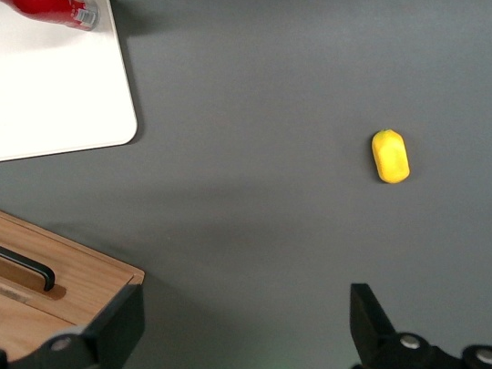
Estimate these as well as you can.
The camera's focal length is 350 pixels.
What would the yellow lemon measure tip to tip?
3.2 inches
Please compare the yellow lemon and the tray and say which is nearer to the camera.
the yellow lemon
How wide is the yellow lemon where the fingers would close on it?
1.8 inches
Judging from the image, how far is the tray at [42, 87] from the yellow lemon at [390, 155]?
22.3 inches
